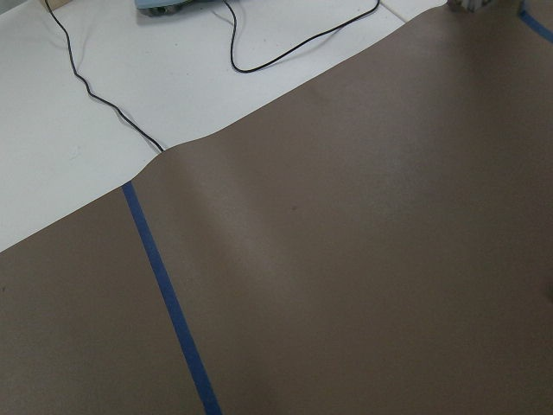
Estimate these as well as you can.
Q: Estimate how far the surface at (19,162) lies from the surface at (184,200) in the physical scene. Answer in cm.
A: 37.4 centimeters
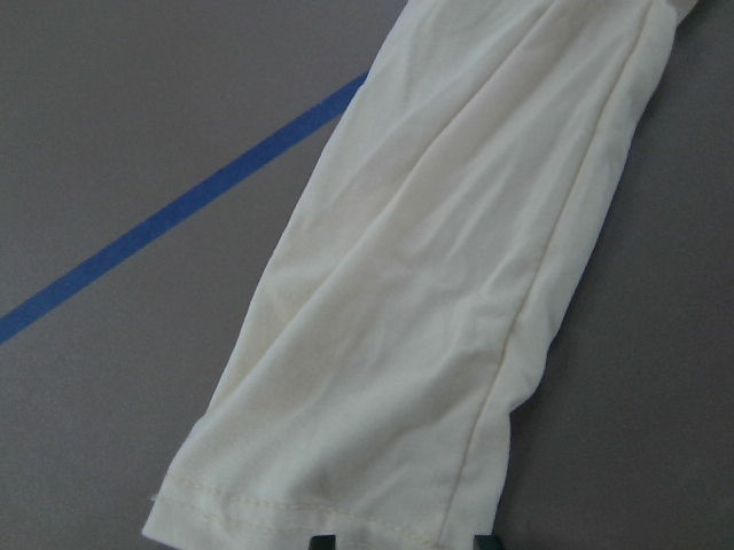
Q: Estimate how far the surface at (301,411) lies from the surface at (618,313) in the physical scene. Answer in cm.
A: 10.7 centimeters
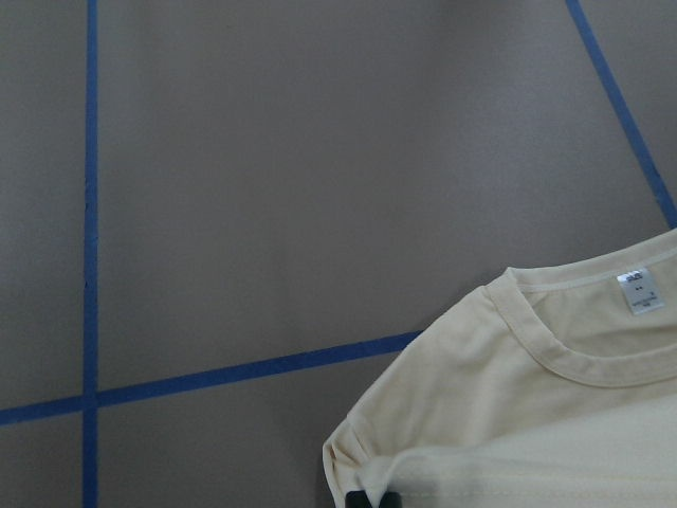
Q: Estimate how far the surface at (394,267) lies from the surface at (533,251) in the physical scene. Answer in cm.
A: 9.4 centimeters
